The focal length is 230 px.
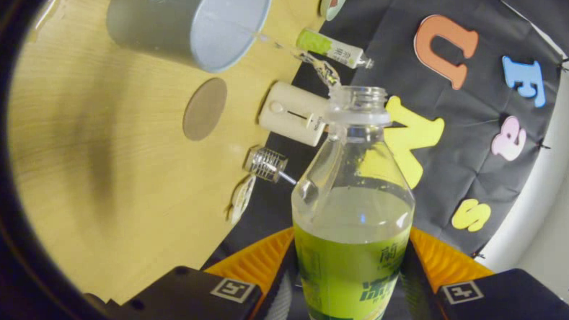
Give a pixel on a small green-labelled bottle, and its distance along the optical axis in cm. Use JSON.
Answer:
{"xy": [334, 47], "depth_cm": 50.4}

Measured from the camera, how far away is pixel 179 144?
0.351 metres

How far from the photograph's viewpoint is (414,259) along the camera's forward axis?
95mm

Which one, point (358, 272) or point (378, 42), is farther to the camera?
point (378, 42)

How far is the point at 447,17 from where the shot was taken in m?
0.577

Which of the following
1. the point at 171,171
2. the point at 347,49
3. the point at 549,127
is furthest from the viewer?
the point at 549,127

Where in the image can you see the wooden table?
(124, 181)

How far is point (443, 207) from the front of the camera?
866 millimetres

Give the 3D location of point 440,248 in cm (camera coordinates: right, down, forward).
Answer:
(7.6, 5.7, 9.3)

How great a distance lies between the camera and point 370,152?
10.0 centimetres

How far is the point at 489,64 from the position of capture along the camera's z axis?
0.612m

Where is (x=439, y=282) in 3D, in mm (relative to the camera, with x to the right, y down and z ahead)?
(58, 63, 68)

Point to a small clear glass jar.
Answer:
(266, 163)

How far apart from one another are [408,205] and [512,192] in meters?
1.315

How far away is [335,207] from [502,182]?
1246 mm

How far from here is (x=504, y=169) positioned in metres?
0.757

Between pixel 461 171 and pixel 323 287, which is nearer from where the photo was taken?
pixel 323 287

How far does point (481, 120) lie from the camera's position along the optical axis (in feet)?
2.336

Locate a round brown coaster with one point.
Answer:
(205, 107)

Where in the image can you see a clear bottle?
(353,209)

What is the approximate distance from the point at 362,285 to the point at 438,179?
955 mm

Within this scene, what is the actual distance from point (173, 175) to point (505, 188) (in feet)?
4.470

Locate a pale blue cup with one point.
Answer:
(193,12)
